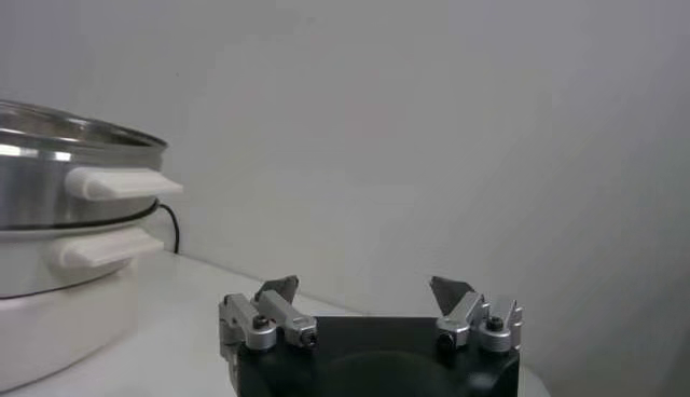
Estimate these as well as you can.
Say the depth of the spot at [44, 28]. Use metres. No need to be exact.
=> about 0.68 m
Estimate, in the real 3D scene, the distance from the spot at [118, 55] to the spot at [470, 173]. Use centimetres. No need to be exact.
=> about 67 cm
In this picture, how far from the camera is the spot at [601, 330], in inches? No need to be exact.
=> about 21 in
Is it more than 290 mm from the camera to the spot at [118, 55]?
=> yes
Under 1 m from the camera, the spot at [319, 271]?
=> yes
